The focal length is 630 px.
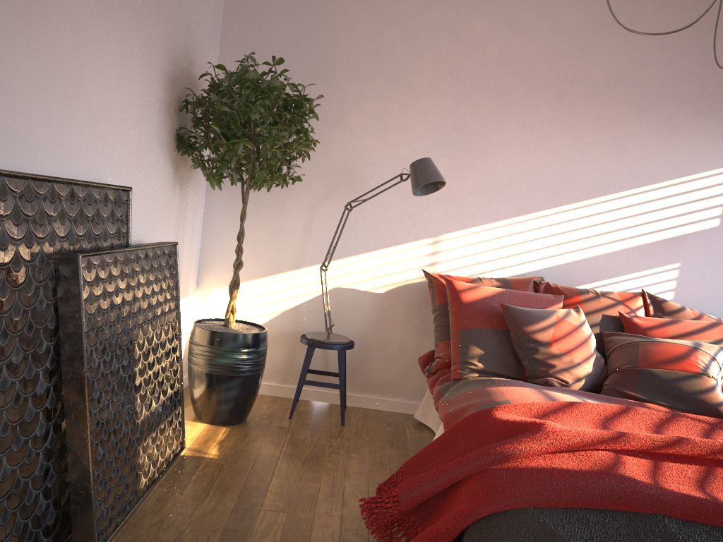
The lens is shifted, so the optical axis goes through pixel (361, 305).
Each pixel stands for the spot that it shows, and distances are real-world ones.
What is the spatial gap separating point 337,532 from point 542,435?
0.92m

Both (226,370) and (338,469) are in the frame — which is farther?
(226,370)

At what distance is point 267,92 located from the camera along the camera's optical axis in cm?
304

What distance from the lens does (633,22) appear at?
12.6ft

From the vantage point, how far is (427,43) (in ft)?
12.7

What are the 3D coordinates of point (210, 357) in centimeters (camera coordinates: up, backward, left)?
(-28, -336, 81)

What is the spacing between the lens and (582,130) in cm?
392

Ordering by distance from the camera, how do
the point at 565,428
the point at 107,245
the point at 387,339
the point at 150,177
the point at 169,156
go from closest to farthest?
the point at 565,428 < the point at 107,245 < the point at 150,177 < the point at 169,156 < the point at 387,339

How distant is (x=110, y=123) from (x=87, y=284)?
777 millimetres

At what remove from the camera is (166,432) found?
2.85 meters

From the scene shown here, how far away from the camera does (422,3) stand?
383cm

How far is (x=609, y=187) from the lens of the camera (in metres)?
3.97

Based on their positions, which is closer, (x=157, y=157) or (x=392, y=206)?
(x=157, y=157)

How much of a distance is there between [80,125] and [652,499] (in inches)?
89.8

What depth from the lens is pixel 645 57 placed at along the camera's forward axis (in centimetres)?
386

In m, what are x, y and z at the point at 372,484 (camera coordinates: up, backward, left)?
(-0.85, -2.98, -0.05)

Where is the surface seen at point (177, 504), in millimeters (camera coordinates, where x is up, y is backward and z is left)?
(-810, -2535, 746)

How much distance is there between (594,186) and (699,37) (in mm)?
1083

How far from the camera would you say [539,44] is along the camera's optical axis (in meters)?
3.86

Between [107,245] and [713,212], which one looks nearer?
[107,245]

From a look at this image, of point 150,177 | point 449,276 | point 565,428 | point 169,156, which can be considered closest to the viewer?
point 565,428

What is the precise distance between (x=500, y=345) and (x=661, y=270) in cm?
144

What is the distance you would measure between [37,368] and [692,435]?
2.32 metres
